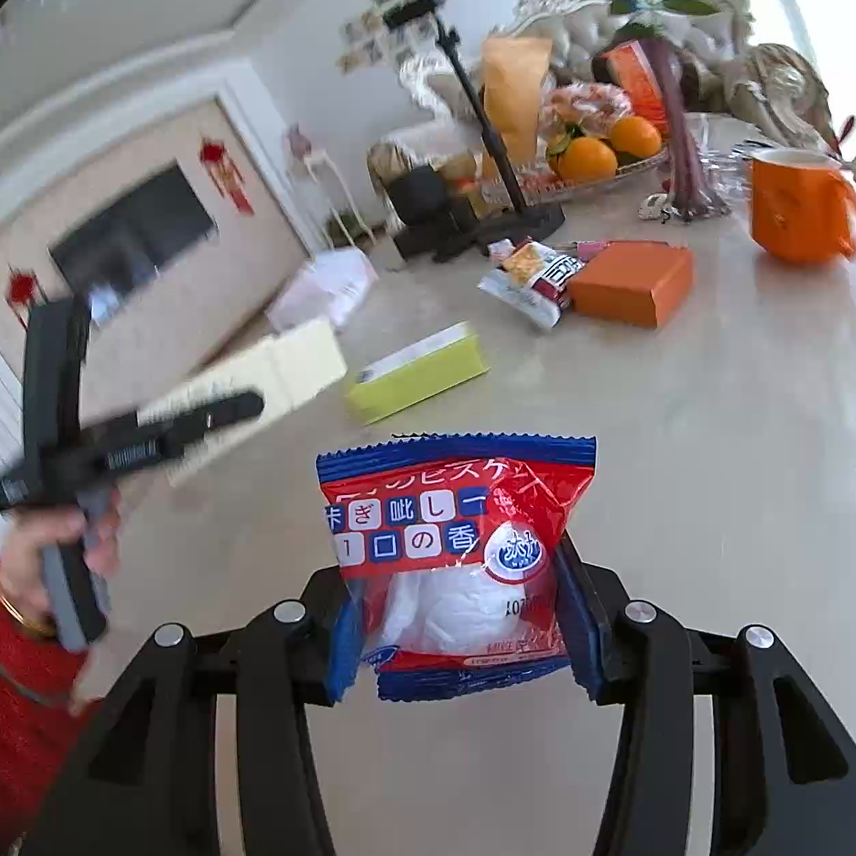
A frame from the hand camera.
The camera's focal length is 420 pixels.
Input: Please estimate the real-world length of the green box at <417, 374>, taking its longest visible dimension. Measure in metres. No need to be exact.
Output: Best guess, 0.10 metres.
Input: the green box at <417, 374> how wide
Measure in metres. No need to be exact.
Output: roughly 0.04 metres
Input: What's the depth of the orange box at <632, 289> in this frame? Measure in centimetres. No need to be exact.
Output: It's roughly 24 centimetres from the lens.
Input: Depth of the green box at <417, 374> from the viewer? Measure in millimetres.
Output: Roughly 274 millimetres.
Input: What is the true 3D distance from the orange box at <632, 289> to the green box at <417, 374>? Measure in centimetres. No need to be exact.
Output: Around 15 centimetres, point to point.
